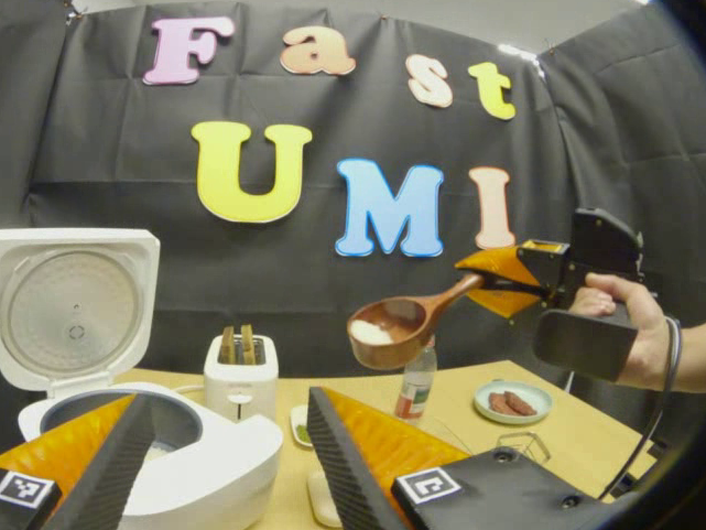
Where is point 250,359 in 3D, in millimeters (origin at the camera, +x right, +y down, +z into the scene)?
(-189, 212, 642)

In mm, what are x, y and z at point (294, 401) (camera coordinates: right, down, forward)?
(-120, 382, 803)

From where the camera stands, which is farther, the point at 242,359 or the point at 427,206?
the point at 427,206

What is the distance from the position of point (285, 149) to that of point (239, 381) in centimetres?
75.4

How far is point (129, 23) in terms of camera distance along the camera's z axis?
797 mm

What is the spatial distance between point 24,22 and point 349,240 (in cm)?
139.4

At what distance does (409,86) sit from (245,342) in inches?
42.49

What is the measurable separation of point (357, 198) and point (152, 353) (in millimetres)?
814

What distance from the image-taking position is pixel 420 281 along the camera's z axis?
114.7 cm

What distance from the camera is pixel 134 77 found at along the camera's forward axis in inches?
32.40

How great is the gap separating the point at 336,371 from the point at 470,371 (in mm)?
439

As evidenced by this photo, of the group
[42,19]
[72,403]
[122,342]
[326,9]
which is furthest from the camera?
[326,9]

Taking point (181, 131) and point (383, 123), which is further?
point (383, 123)

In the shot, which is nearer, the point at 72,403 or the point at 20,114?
the point at 72,403

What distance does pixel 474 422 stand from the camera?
2.333 ft

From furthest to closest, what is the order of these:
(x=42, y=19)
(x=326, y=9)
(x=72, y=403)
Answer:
1. (x=326, y=9)
2. (x=42, y=19)
3. (x=72, y=403)

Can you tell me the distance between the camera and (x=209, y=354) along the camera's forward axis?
2.143 ft

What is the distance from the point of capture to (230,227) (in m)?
0.947

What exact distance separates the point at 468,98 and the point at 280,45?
745mm

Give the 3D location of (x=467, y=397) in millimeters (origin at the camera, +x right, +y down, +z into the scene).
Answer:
(337, 388, 853)

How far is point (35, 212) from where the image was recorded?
72.9cm

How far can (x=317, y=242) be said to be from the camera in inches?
40.55

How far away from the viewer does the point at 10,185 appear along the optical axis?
0.623 metres
